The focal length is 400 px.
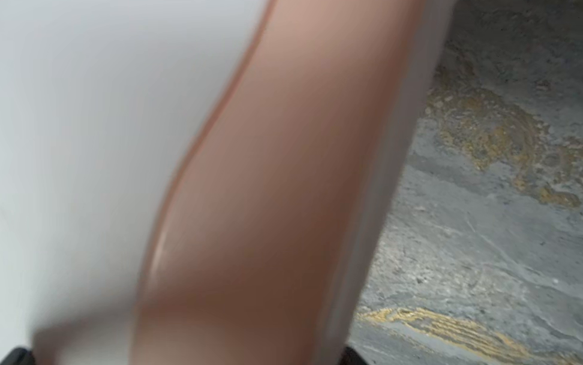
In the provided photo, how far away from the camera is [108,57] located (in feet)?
0.184

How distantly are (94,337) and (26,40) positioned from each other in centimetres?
5.7

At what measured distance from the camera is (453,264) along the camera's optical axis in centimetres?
21.4

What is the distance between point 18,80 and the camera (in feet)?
0.202

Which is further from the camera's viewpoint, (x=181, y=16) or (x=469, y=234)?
(x=469, y=234)

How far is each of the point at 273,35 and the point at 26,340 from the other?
3.40 inches

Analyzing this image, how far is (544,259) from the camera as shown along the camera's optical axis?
204 mm

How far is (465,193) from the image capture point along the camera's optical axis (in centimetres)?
20.4

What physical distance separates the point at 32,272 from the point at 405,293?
183 millimetres

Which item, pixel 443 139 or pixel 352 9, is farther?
pixel 443 139

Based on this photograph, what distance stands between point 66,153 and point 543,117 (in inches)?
7.29

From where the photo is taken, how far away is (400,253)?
0.717 ft

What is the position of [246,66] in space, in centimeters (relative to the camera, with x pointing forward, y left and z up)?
(5.4, 0.6, 1.5)

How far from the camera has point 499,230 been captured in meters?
0.205

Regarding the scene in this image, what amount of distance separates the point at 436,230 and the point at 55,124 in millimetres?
183

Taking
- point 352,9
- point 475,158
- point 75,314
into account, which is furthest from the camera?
point 475,158

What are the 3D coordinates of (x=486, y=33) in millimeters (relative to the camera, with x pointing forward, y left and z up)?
(185, -76, 58)

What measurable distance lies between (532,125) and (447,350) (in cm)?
10.5

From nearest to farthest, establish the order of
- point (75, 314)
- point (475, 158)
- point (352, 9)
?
point (352, 9), point (75, 314), point (475, 158)

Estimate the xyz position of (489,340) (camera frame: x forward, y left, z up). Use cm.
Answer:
(21.9, -8.4, -6.5)

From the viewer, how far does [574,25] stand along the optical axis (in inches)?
7.03

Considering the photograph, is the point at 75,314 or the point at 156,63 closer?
the point at 156,63

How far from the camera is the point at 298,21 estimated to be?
0.052 metres
